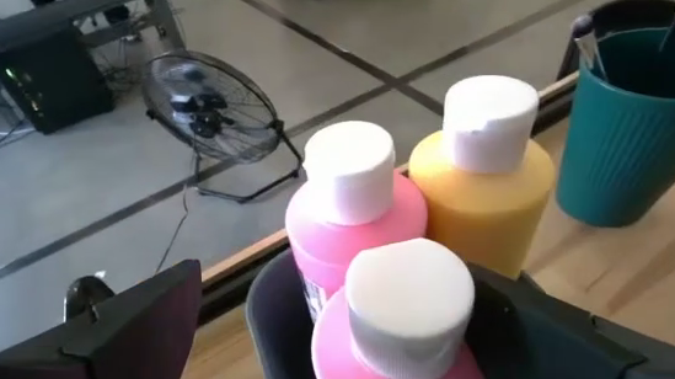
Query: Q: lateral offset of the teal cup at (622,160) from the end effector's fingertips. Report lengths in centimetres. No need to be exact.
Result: Best guess: 18 centimetres right.
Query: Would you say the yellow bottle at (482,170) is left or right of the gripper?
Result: Right.
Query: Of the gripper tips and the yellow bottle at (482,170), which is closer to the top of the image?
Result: The yellow bottle at (482,170) is nearer the top of the image than the gripper tips.
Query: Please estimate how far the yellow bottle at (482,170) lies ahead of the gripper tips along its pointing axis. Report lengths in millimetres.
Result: Roughly 33 millimetres.
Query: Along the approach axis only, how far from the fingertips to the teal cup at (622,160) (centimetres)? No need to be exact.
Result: 13 centimetres from the fingertips.
